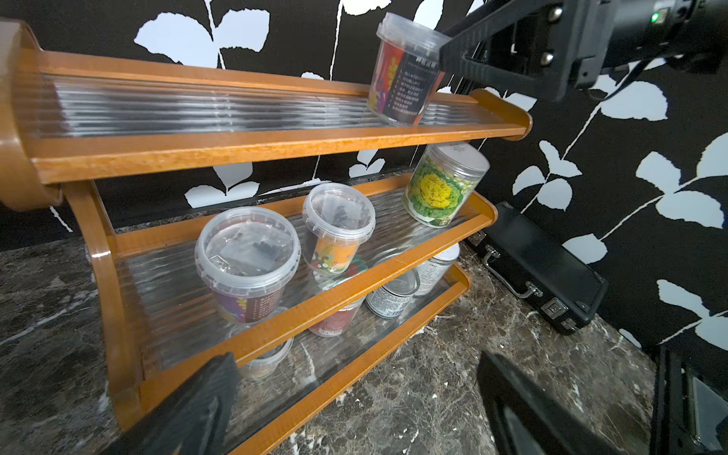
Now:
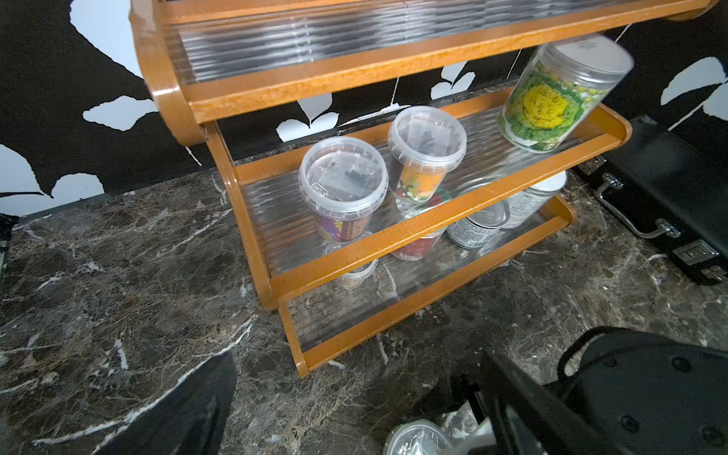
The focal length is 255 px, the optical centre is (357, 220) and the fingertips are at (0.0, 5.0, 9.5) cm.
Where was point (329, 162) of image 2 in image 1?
[235, 232]
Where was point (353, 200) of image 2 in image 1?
[259, 274]
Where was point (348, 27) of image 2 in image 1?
[270, 108]
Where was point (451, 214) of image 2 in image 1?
[366, 284]
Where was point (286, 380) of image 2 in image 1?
out of view
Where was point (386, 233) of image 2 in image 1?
[299, 309]
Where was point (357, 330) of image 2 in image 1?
[265, 435]
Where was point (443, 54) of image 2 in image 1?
[347, 142]
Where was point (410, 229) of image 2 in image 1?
[326, 303]
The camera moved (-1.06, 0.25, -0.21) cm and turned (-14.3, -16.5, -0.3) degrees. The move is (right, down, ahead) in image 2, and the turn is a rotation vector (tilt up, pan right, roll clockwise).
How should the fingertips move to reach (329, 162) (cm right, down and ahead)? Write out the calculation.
Same point in image 1: (235, 232)
Lens distortion: small
Corrected for the turn = (235, 232) rotated by (14.3, 16.5, 0.3) degrees = (315, 169)
Parallax in x = 315 - 329 = -14 px
Pixels from centre = 315 - 357 = -42 px
Depth = (focal length * move right - pixels from centre * move ahead) / parallax = (255 * (-1.06) - (-42) * (-0.21)) / (-14) = (-270.3 - 8.82) / (-14) = -279.12 / (-14) = 19.9 cm
Right of the camera ≈ -2.2 cm
Down from the camera ≈ -4.3 cm
From the fingertips = (right, down, depth) - fingertips = (-2.2, -4.3, 19.9) - (0.0, 5.0, 9.5) = (-2.2, -9.3, 10.4) cm
Between the fingers? no
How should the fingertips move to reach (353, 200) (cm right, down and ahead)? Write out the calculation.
Same point in image 1: (259, 274)
Lens distortion: small
Corrected for the turn = (259, 274) rotated by (14.3, 16.5, 0.3) degrees = (338, 208)
Parallax in x = 338 - 353 = -15 px
Pixels from centre = 338 - 357 = -19 px
Depth = (focal length * move right - pixels from centre * move ahead) / parallax = (255 * (-1.06) - (-19) * (-0.21)) / (-15) = (-270.3 - 3.99) / (-15) = -274.29 / (-15) = 18.3 cm
Right of the camera = (x - centre x) * depth / focal length = (353 - 357) * 18.3 / 255 = -0.3 cm
Down from the camera = (y - centre y) * depth / focal length = (200 - 220) * 18.3 / 255 = -1.4 cm
From the fingertips = (right, down, depth) - fingertips = (-0.3, -1.4, 18.3) - (0.0, 5.0, 9.5) = (-0.3, -6.4, 8.8) cm
Between the fingers? no
